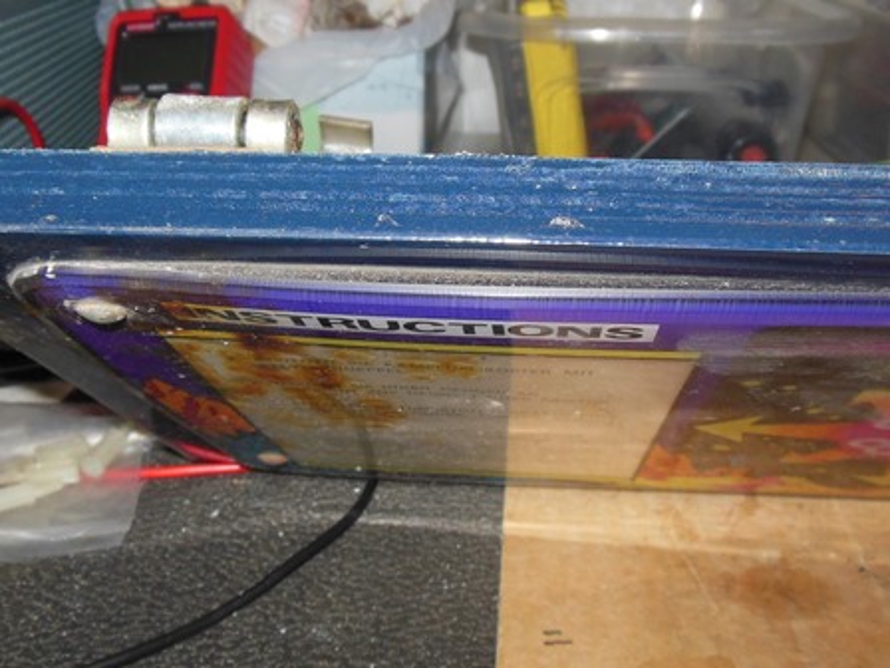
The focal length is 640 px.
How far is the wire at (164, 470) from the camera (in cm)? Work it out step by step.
Edge pixels: (100, 477), (243, 467)
Real size ≈ 6.9 cm
Size in the image = √((243 - 100)² + (477 - 467)²) = 143 px
Depth = focal length × real size / size in the image = 640 × 6.9 / 143 = 30.9 cm
